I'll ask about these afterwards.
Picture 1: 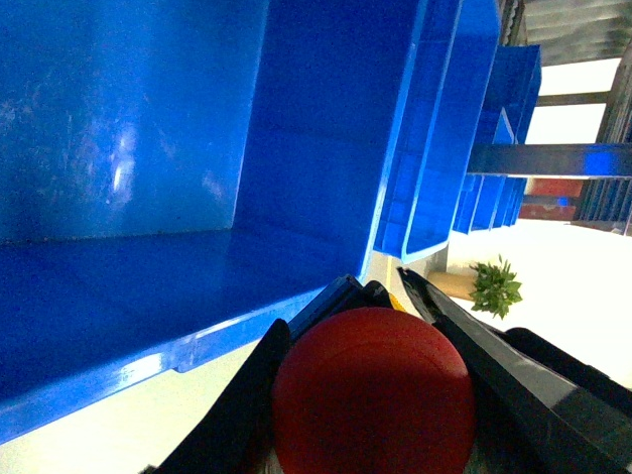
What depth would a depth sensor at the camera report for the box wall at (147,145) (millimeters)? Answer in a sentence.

From where the picture was taken, the box wall at (147,145) is about 348 mm away.

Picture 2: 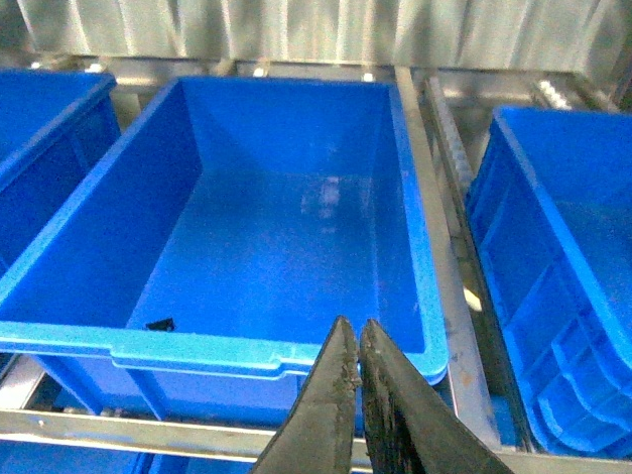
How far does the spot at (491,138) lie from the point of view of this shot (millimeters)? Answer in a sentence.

The camera sees the spot at (491,138) at a depth of 578 mm.

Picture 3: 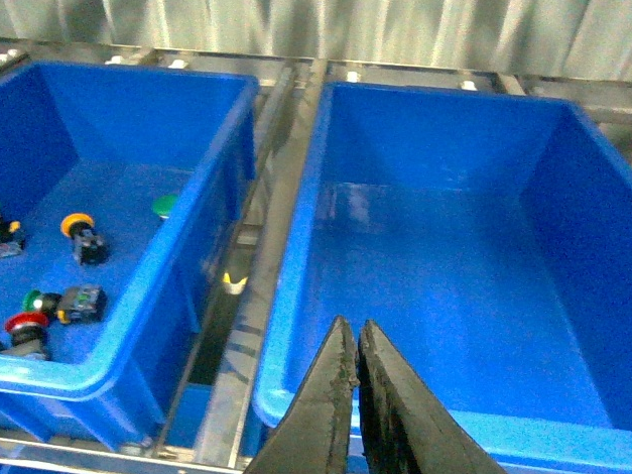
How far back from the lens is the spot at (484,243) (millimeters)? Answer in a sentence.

The distance between the lens and the spot at (484,243) is 595 mm.

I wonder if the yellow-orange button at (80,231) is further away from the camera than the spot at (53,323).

yes

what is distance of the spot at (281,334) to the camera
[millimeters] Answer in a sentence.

In camera coordinates, the spot at (281,334) has a depth of 284 mm.

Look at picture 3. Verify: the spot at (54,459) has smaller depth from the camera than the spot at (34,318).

yes

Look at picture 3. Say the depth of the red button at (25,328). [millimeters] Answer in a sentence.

Judging by eye, the red button at (25,328) is 419 mm from the camera.

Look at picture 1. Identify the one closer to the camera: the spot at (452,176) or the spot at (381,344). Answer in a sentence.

Of the spot at (452,176) and the spot at (381,344), the camera is closer to the spot at (381,344).

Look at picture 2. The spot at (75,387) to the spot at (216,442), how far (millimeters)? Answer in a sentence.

The estimated distance from the spot at (216,442) to the spot at (75,387) is 138 mm.

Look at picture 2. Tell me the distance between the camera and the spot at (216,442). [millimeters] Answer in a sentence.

The spot at (216,442) sits 387 mm from the camera.

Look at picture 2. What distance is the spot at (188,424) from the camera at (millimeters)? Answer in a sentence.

The scene depth at the spot at (188,424) is 385 mm.

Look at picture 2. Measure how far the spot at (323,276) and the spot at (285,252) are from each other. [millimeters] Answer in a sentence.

A string stretched from the spot at (323,276) to the spot at (285,252) would measure 73 mm.

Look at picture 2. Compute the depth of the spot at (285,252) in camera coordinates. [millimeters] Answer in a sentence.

The range from the camera to the spot at (285,252) is 592 mm.

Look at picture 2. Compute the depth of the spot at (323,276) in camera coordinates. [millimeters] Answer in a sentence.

The spot at (323,276) has a depth from the camera of 559 mm.

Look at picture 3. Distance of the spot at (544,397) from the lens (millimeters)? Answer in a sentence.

From where the picture was taken, the spot at (544,397) is about 419 mm away.

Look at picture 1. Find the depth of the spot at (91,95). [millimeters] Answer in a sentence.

The spot at (91,95) has a depth from the camera of 298 mm.

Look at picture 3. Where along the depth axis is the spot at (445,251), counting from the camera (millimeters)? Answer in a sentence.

The z-distance from the camera to the spot at (445,251) is 581 mm.

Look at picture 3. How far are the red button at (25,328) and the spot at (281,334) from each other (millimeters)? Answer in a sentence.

distance from the red button at (25,328) to the spot at (281,334) is roughly 313 mm

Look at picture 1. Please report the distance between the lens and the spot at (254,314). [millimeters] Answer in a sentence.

The scene depth at the spot at (254,314) is 268 mm.

